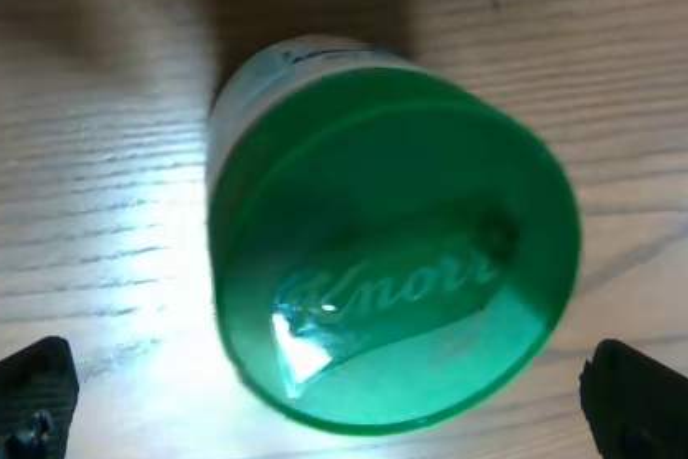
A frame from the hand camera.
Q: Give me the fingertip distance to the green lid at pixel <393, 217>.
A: 33 millimetres
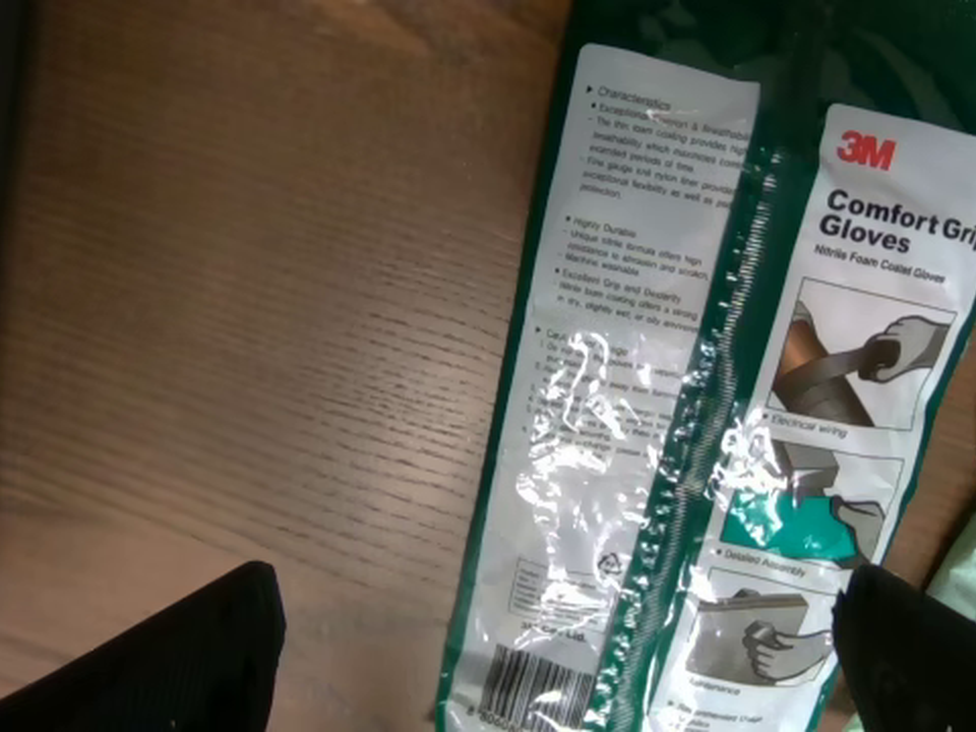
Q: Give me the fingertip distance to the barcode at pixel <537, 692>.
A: 155 millimetres
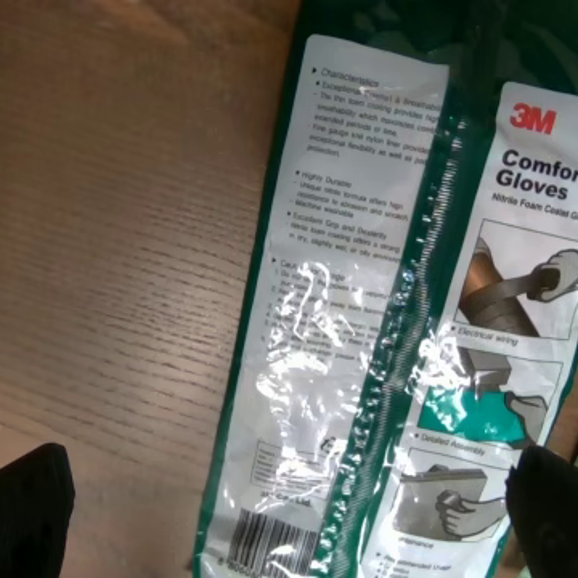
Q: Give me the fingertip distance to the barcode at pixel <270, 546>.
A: 155 millimetres
